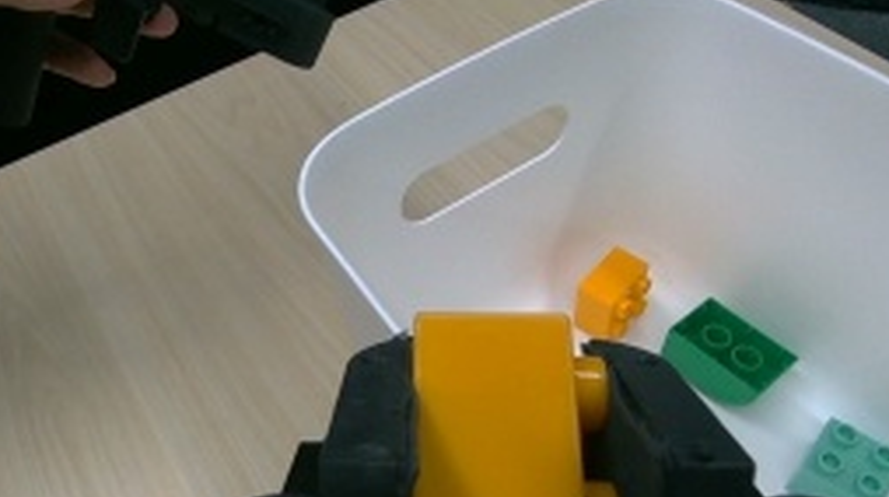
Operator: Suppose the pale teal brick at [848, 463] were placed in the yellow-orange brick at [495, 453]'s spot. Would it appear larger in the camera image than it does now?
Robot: Yes
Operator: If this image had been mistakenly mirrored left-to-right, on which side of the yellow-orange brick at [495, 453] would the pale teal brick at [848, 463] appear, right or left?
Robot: Left
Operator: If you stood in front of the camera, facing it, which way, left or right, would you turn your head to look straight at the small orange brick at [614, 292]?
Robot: Left
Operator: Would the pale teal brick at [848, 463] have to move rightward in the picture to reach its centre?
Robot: No
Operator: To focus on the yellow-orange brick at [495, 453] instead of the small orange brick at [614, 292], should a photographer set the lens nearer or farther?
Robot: Nearer
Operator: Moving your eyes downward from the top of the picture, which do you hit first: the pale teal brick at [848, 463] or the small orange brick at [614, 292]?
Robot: The small orange brick
